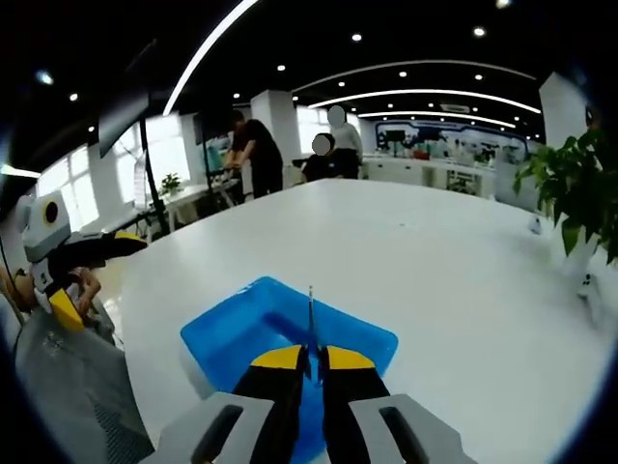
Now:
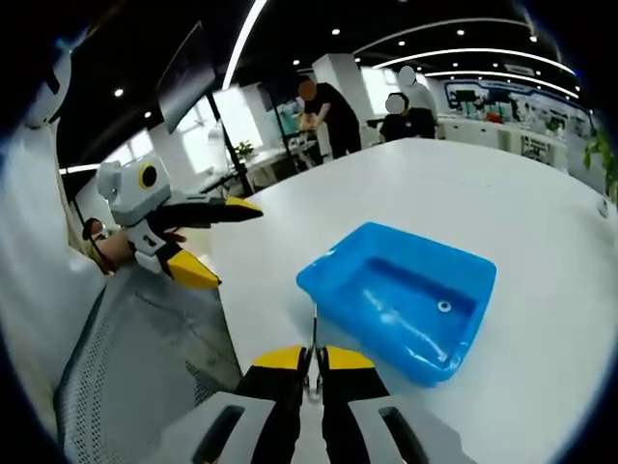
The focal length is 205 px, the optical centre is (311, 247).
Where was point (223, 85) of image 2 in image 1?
[164, 111]
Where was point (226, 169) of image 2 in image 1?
[143, 206]
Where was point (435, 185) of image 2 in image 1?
[347, 227]
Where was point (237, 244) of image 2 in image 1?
[144, 289]
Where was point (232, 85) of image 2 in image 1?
[172, 112]
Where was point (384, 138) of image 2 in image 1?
[306, 178]
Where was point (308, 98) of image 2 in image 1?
[236, 134]
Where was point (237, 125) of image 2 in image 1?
[166, 156]
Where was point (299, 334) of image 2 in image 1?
[197, 394]
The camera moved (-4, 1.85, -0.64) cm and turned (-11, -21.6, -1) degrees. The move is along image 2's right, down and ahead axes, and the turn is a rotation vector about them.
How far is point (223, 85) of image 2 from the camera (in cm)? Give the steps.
Match in image 1: (164, 111)
Lens distortion: too large to triangulate
Depth ~ 286.3 cm
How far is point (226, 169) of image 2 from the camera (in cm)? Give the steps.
Match in image 1: (143, 206)
Lens distortion: too large to triangulate
Depth ~ 77.1 cm
